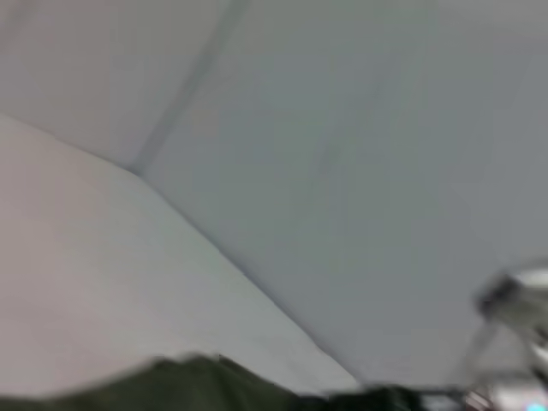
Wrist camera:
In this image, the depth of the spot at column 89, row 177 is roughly 35 inches.
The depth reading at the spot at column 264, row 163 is 41 inches.
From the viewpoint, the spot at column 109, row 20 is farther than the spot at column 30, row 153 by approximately 6 inches.
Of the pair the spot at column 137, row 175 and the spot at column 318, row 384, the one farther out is the spot at column 137, row 175.
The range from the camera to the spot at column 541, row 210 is 31 inches.
